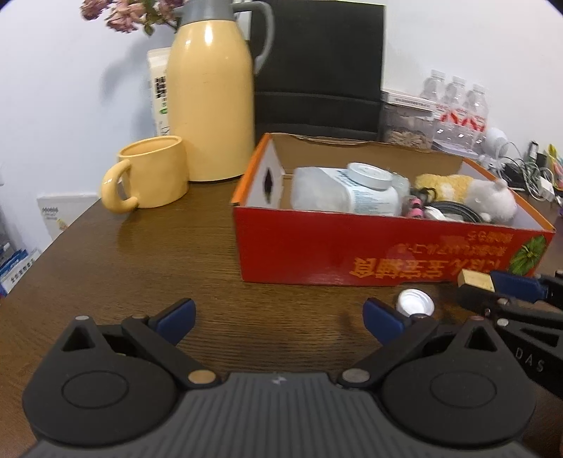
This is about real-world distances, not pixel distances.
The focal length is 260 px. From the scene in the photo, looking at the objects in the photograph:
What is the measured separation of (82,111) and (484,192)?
0.954m

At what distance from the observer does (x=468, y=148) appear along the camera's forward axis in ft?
1.628

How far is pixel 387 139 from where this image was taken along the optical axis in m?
0.460

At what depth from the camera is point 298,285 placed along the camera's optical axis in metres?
0.210

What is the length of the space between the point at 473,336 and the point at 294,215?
0.126 m

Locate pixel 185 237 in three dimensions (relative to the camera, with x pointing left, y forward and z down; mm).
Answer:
(100, 268, 2)

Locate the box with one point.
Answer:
[316,253]

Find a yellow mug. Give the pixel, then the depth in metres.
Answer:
[151, 174], 0.296 metres

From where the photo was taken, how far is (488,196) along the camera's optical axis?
0.708 ft

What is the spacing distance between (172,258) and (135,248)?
52 mm

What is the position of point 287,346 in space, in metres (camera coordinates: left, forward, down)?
(-0.005, 0.163, 0.074)

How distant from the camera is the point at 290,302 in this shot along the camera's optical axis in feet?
0.643

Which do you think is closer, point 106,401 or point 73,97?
point 106,401

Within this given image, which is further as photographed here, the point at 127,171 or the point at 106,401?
the point at 127,171

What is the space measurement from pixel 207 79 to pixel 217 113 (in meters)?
0.053

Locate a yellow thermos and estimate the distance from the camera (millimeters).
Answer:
(210, 105), 326 millimeters

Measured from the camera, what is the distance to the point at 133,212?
0.312 metres

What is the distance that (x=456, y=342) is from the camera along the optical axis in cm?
6.7

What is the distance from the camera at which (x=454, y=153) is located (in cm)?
43.4

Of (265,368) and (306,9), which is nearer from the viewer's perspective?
(265,368)
